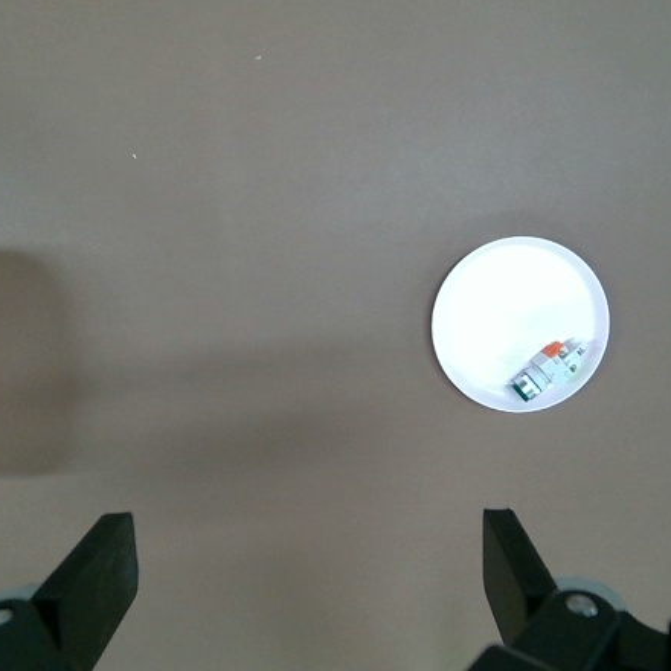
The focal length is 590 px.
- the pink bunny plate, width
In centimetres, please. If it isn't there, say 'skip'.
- skip
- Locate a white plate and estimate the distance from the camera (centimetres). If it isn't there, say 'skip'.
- x=496, y=298, 62.5 centimeters
